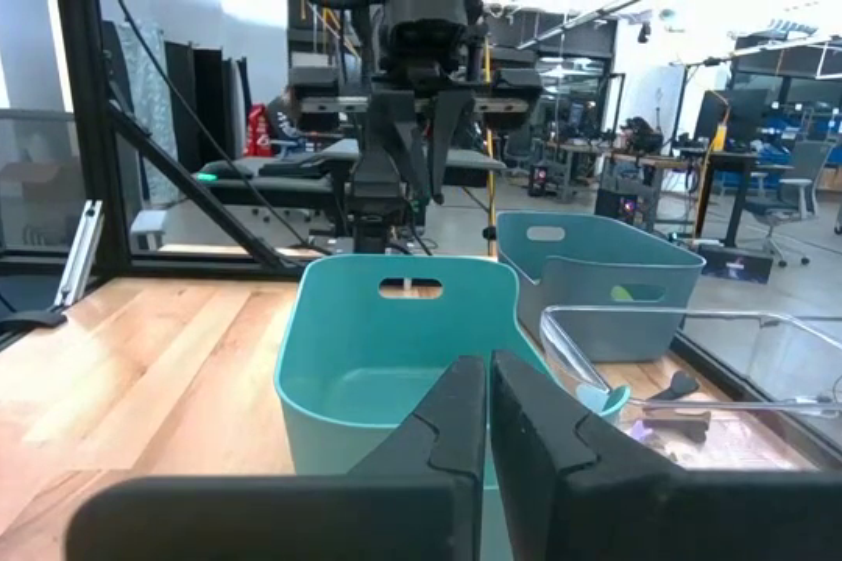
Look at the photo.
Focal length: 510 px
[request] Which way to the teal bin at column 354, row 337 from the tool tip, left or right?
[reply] Left.
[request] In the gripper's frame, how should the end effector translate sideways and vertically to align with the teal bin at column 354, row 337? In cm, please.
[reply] 9.3 cm left and 16.2 cm down.
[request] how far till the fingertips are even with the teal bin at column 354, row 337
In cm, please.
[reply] 33.9 cm.
